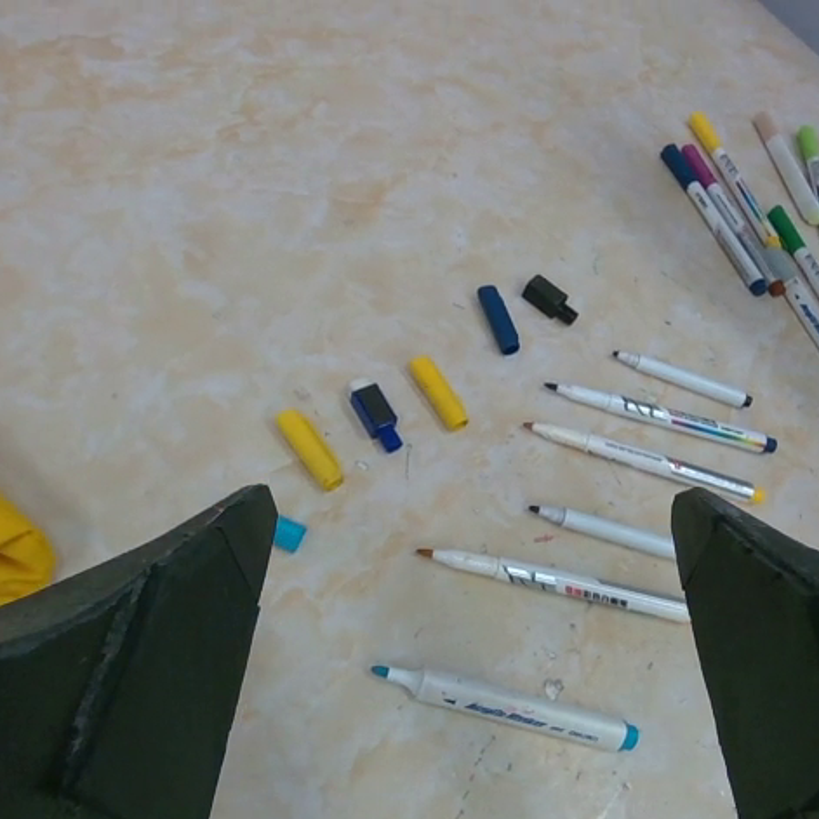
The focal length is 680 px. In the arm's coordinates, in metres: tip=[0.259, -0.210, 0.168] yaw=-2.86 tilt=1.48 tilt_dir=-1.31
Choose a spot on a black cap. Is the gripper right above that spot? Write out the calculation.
Black cap: pixel (541, 294)
Spot straight below the gripper: (395, 676)
Offset right in the picture ≈ 0.068 m
Offset up in the picture ≈ 0.211 m
Picture right, in the arm's axes = (cos(yaw), sin(yaw)) = (cos(-2.86), sin(-2.86)) = (-0.961, -0.278)
Picture up, in the arm's axes = (-sin(yaw), cos(yaw)) = (0.278, -0.961)
Move = offset right × picture right + offset up × picture up = 0.068 × (-0.961, -0.278) + 0.211 × (0.278, -0.961) = (-0.007, -0.222) m
Goal = tip + move = (0.259, -0.210) + (-0.007, -0.222) = (0.252, -0.432) m
Length of the move = √((-0.007)² + (-0.222)²) = 0.222 m
Lined up (within 0.02 m)? 0.222 ≥ 0.02, so no
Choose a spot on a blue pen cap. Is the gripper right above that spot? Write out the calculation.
Blue pen cap: pixel (491, 299)
Spot straight below the gripper: (395, 676)
Offset right in the picture ≈ 0.038 m
Offset up in the picture ≈ 0.201 m
Picture right, in the arm's axes = (cos(yaw), sin(yaw)) = (cos(-2.86), sin(-2.86)) = (-0.961, -0.278)
Picture up, in the arm's axes = (-sin(yaw), cos(yaw)) = (0.278, -0.961)
Move = offset right × picture right + offset up × picture up = 0.038 × (-0.961, -0.278) + 0.201 × (0.278, -0.961) = (0.019, -0.204) m
Goal = tip + move = (0.259, -0.210) + (0.019, -0.204) = (0.278, -0.414) m
Length of the move = √(0.019² + (-0.204)²) = 0.205 m
Lined up (within 0.02 m)? 0.205 ≥ 0.02, so no
